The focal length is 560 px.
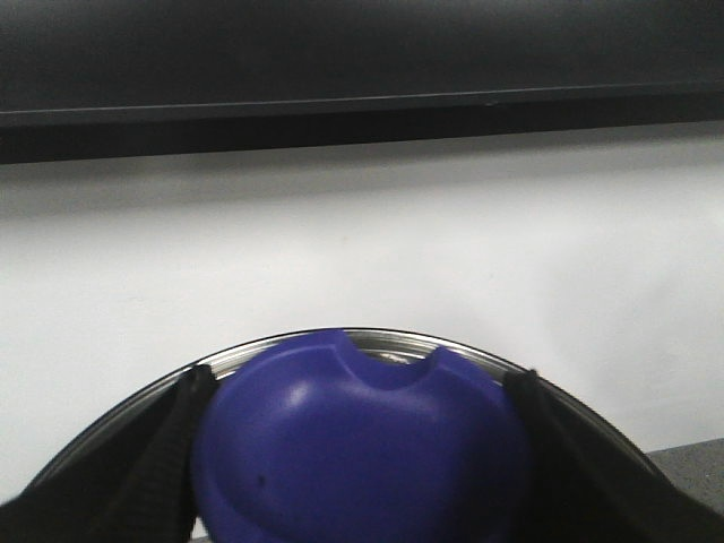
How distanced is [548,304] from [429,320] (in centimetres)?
9.1

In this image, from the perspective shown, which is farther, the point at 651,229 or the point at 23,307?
the point at 651,229

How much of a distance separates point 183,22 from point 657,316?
389mm

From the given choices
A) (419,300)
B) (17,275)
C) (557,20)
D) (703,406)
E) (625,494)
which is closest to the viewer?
(625,494)

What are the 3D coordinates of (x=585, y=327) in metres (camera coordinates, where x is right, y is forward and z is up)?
(0.168, 0.424, -0.059)

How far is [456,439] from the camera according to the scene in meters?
0.095

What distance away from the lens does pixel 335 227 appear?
35.2 cm

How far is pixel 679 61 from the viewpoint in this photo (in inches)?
11.76

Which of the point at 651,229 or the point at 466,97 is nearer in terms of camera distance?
the point at 466,97

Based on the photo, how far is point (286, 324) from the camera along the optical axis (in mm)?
368

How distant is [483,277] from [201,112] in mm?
228

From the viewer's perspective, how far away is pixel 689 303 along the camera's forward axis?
43.6cm

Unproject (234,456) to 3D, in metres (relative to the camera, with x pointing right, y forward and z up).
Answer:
(-0.021, 0.090, -0.033)

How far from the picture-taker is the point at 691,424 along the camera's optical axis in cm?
48.7

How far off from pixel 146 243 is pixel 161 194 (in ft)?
0.103

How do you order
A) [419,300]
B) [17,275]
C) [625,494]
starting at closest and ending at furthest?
1. [625,494]
2. [17,275]
3. [419,300]

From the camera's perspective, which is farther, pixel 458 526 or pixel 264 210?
pixel 264 210

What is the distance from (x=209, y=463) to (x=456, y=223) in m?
0.299

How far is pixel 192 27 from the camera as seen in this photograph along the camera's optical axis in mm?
255

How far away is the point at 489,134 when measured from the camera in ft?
0.926

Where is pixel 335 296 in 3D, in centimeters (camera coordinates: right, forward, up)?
(-1.8, 36.9, -3.2)

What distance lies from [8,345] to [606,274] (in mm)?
397

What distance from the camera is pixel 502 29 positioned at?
0.285 meters
